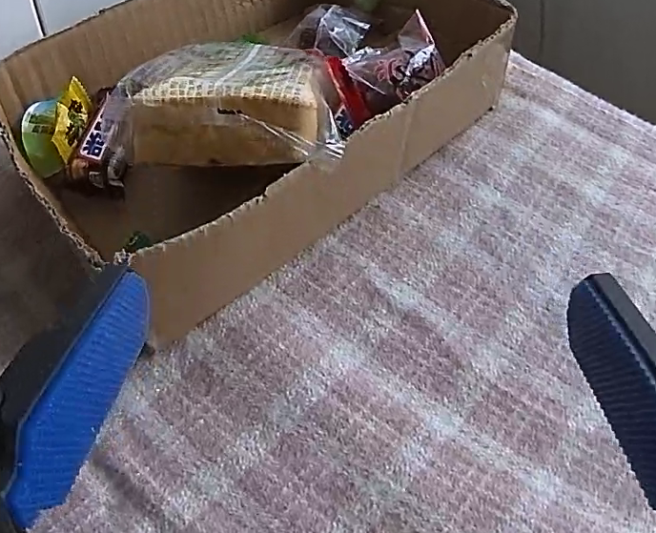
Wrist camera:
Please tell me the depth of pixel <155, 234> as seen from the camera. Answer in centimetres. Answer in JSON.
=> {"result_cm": 27.5}
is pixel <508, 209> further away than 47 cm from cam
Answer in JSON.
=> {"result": false}
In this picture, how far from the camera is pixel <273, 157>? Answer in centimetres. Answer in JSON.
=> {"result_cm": 22.9}
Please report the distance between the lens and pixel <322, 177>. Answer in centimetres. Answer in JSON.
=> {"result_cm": 23.4}
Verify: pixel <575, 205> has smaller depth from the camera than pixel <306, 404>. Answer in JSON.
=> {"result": false}
